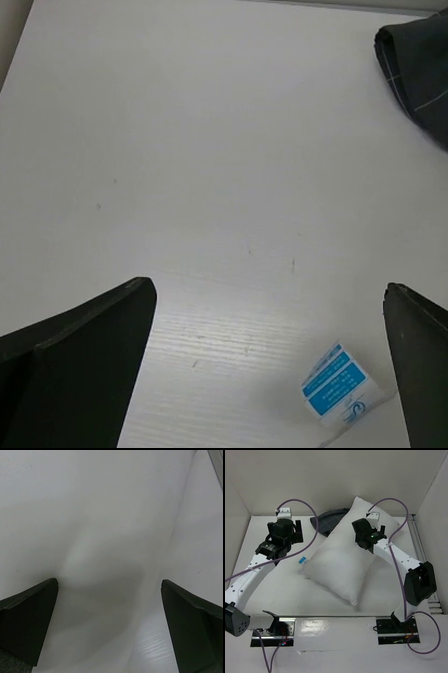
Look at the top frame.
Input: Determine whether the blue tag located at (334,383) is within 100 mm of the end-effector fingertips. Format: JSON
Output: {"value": false}
